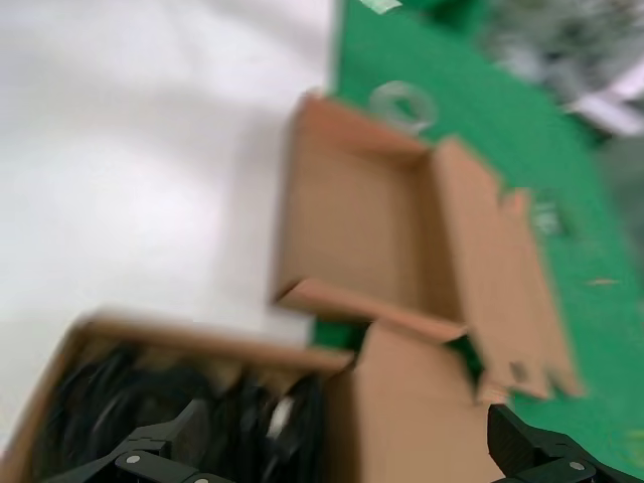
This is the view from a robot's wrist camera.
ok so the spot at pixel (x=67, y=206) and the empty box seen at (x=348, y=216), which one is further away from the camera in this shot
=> The empty box seen at (x=348, y=216) is the more distant one.
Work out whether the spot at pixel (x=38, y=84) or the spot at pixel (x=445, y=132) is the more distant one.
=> The spot at pixel (x=445, y=132) is farther.
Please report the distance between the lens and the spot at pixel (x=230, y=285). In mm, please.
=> It's about 341 mm away.
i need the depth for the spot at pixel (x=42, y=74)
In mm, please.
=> 363 mm from the camera.
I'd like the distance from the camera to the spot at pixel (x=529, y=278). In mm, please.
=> Close to 541 mm.
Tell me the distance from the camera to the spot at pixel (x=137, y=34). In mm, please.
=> I'd estimate 442 mm.
